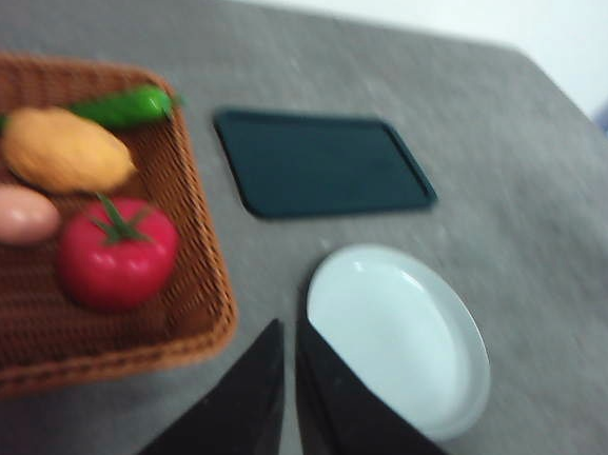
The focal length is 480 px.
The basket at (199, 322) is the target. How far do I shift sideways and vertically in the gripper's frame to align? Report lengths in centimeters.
Left by 6.5 centimeters / down by 11.8 centimeters.

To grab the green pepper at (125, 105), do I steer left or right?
Left.

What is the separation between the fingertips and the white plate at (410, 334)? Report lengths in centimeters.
36.9 centimeters.

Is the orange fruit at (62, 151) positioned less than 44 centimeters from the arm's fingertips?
Yes.

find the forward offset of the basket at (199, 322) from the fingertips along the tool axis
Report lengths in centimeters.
18.7 centimeters.

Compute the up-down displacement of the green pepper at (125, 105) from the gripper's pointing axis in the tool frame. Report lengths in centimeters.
Up by 1.6 centimeters.

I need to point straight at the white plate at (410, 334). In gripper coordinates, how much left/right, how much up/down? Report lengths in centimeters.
Right by 11.5 centimeters / down by 19.8 centimeters.

